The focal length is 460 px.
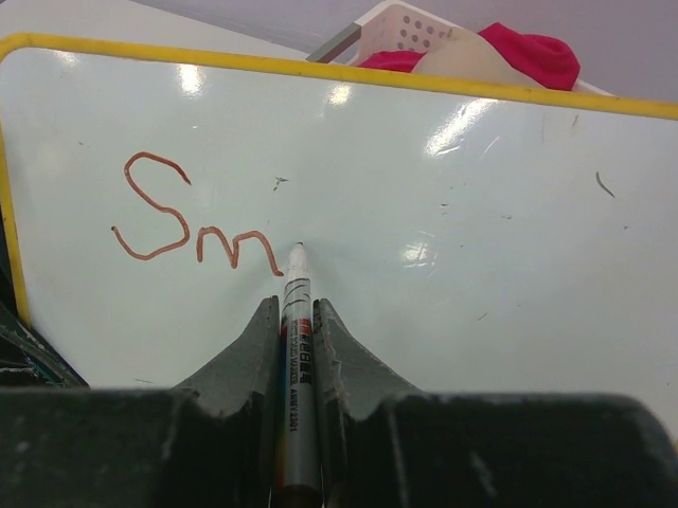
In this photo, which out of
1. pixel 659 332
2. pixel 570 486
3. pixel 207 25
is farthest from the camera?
pixel 207 25

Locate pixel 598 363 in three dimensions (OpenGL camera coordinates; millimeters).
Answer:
(121, -52, -224)

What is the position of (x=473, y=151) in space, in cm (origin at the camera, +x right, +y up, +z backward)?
(5.5, 4.2, -19.5)

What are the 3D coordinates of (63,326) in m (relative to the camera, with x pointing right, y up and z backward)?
(-0.150, -0.040, -0.237)

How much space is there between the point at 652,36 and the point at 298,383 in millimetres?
514

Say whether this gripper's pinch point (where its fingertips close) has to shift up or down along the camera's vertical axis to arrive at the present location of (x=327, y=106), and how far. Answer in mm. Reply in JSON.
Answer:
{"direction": "up", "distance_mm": 79}

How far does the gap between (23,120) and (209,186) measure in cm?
9.0

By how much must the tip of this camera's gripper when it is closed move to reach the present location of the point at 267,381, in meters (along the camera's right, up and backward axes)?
(0.000, -0.007, 0.062)

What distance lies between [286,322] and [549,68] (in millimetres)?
414

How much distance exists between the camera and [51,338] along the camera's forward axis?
0.789 ft

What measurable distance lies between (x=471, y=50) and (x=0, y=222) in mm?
379

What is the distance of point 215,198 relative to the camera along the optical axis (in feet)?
0.680

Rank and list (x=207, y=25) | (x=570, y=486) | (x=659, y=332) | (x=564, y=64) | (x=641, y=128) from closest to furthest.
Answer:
(x=570, y=486)
(x=641, y=128)
(x=659, y=332)
(x=564, y=64)
(x=207, y=25)

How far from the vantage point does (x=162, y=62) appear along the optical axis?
0.189 m

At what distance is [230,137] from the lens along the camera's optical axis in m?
0.198

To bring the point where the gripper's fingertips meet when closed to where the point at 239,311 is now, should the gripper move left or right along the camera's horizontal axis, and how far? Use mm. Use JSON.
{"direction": "left", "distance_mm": 36}

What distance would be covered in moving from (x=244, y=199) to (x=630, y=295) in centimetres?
17.8

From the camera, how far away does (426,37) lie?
0.506 metres

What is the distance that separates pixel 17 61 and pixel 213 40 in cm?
43.7

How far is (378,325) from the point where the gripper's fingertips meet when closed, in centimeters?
8.3

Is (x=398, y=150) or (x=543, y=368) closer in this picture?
(x=398, y=150)

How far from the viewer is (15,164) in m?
0.205

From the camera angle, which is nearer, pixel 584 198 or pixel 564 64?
pixel 584 198

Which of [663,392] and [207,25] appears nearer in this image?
[663,392]

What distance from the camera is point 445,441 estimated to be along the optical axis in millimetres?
32

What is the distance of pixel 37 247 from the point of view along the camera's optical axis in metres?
0.220

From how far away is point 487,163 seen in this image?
0.196 m
